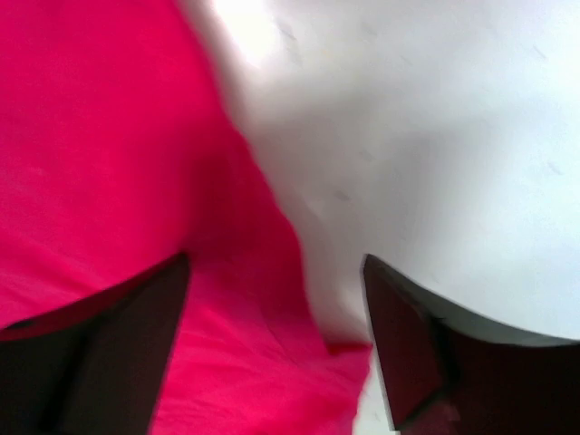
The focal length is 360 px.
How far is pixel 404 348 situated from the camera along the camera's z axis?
0.314 feet

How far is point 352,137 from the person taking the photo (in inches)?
5.94

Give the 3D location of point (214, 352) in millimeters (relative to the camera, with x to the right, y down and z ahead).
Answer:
(-45, 77, 209)

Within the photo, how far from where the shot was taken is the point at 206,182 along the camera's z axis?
0.16m

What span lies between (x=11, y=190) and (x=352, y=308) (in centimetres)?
18.1

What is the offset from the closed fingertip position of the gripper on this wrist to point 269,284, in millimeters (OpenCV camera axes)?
(-5, 16, 39)

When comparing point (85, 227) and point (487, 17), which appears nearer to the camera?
point (487, 17)

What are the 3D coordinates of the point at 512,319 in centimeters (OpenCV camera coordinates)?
(13.4, 5.8, 21.1)

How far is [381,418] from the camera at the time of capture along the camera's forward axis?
272mm

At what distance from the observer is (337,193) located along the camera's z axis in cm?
16.5

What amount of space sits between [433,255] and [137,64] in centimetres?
16.2

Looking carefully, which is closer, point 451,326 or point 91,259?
point 451,326

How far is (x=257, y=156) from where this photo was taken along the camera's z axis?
15.5 cm

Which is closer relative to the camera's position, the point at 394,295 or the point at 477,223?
the point at 394,295

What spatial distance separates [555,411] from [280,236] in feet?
0.45

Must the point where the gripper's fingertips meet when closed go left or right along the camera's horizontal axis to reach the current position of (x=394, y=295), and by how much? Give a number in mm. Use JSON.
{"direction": "right", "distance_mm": 37}

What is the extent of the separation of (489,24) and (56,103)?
0.555ft

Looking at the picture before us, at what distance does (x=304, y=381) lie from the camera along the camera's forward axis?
22.9 cm

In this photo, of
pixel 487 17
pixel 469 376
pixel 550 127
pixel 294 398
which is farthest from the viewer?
pixel 294 398

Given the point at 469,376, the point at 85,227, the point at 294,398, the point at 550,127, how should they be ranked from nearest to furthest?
1. the point at 469,376
2. the point at 550,127
3. the point at 85,227
4. the point at 294,398

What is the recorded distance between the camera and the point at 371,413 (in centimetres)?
26.8

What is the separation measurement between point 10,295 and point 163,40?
160mm

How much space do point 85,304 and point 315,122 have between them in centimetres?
10.6

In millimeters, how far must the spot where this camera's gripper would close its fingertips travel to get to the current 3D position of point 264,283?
41

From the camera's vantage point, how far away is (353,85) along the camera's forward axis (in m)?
0.14

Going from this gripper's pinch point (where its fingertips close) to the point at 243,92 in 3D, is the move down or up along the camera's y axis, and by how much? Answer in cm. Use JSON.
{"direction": "up", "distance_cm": 6.8}

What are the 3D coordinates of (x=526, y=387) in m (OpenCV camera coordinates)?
(0.035, 0.024, 0.052)
